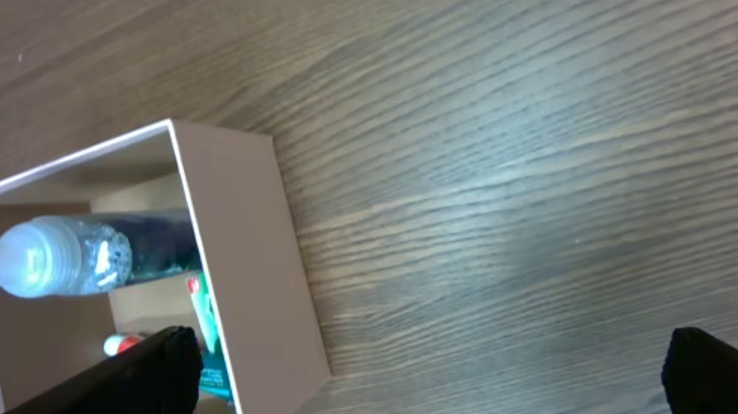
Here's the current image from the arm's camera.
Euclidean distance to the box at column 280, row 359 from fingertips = 9.4 in.
